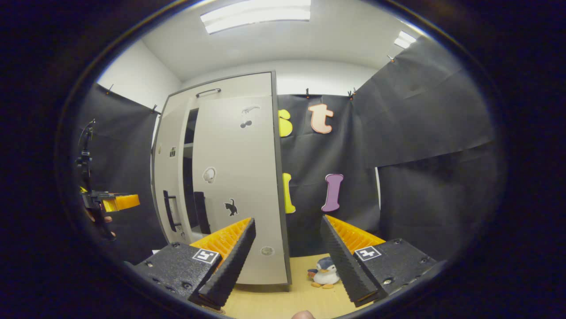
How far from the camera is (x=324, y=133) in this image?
2.979 feet

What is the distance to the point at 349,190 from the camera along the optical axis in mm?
872

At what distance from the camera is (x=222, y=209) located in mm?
375

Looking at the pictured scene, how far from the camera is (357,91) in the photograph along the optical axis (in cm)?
84.7

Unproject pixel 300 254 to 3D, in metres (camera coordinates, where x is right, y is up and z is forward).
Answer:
(0.127, -0.772, 0.831)

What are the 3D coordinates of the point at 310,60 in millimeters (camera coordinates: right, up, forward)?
(425, 1777, 1588)

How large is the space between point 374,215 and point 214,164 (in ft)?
3.543

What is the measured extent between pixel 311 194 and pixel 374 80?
3.160ft

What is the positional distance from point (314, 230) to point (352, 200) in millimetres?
359

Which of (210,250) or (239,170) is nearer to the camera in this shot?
(210,250)

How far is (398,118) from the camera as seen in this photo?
0.523 m

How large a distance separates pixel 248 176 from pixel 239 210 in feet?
0.386

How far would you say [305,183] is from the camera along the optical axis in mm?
879

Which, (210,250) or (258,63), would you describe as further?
(258,63)

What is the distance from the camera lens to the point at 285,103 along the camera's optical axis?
93.8cm

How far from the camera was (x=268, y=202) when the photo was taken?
14.82 inches

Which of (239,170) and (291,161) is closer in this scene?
(239,170)
